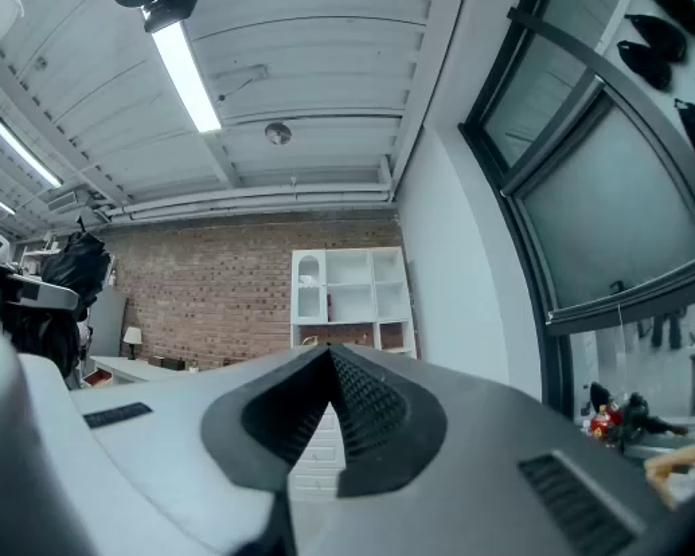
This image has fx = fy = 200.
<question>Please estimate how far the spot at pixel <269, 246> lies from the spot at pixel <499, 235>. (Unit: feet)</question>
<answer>about 6.9 feet</answer>
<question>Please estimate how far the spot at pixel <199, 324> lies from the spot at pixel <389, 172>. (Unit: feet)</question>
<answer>about 8.6 feet</answer>
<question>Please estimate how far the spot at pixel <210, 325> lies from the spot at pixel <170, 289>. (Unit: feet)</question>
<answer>about 2.5 feet</answer>
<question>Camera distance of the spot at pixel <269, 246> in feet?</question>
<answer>about 7.1 feet</answer>
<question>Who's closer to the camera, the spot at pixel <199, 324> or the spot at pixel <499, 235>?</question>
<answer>the spot at pixel <499, 235></answer>
